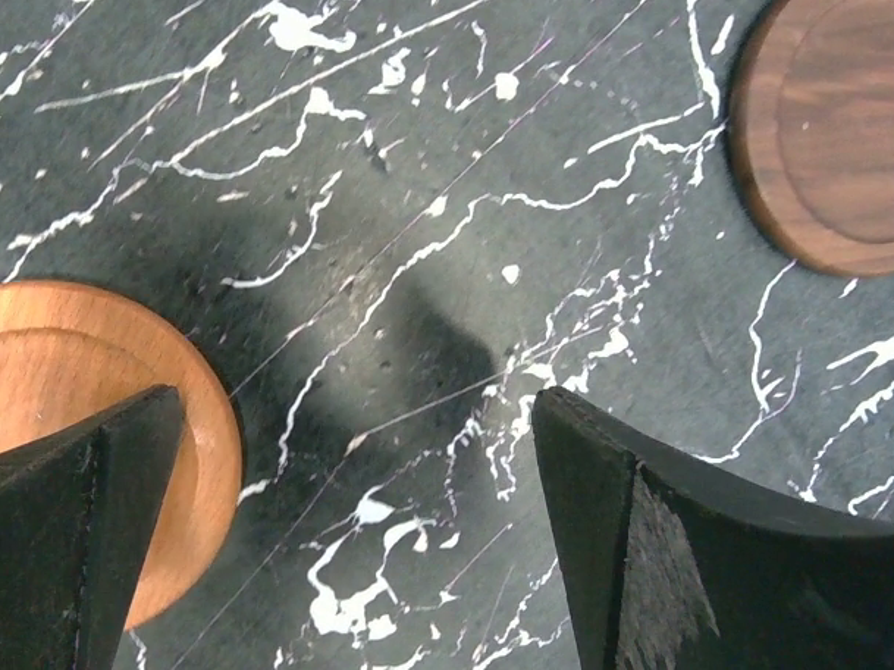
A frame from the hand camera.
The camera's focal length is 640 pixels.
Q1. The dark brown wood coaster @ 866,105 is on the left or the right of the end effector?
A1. right

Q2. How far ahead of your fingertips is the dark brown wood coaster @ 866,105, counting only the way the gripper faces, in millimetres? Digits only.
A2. 77

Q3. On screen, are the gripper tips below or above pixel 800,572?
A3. above

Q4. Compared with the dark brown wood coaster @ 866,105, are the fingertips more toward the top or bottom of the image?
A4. bottom

